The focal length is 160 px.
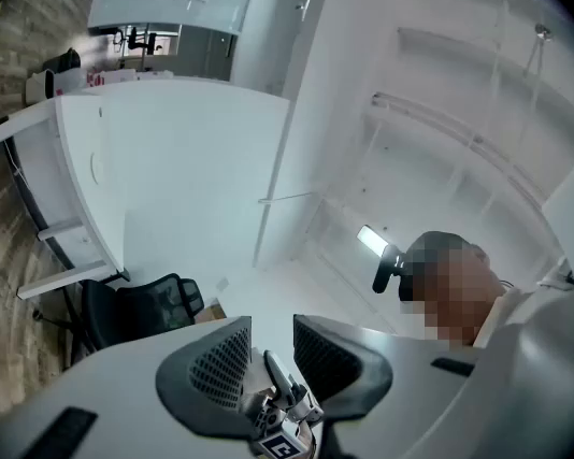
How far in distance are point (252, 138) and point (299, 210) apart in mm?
1279

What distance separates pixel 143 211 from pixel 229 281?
66.94 inches

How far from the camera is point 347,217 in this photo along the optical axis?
2.413 meters

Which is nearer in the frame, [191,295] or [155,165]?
[155,165]

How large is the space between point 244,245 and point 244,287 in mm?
773

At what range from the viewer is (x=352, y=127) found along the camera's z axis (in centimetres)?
197.2

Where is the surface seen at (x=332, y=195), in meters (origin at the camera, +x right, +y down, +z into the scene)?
(0.741, -0.558, 2.570)

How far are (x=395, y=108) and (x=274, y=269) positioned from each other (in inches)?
123.77

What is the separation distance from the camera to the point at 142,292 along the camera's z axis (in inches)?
40.75

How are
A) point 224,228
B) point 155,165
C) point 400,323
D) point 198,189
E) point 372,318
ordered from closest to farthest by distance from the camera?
point 155,165 → point 198,189 → point 224,228 → point 400,323 → point 372,318

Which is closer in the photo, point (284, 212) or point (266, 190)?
point (266, 190)

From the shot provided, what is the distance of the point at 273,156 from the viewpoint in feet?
5.229

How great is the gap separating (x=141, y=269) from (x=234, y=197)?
1261 mm

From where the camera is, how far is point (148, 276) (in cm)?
139.7

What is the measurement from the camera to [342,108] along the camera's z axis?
167.2 cm

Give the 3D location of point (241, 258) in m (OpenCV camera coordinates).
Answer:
(-0.673, 0.430, 2.311)

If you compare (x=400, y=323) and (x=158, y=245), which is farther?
(x=400, y=323)

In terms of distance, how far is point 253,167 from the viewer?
1.522m

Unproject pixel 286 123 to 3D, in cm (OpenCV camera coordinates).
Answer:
(0.6, -104.1, 143.1)

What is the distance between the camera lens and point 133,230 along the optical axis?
41.70 inches

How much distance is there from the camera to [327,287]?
9.488 feet

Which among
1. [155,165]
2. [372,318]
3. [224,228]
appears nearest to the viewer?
[155,165]

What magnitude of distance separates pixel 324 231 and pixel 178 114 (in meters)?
2.517
